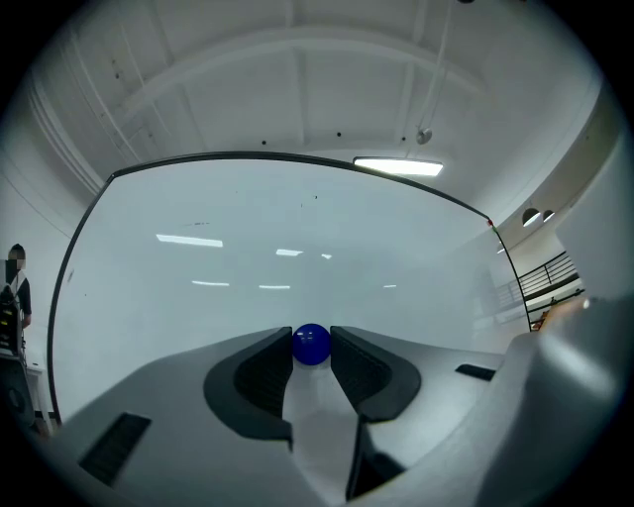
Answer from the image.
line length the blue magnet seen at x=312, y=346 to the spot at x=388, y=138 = 278.5 centimetres
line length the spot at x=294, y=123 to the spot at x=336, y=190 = 217.4 centimetres
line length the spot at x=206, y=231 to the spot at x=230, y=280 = 5.9 centimetres
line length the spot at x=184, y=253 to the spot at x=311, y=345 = 13.8 centimetres
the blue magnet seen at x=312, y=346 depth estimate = 10.6 centimetres
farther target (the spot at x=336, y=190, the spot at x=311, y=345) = The spot at x=336, y=190
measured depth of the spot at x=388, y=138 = 183.7 centimetres
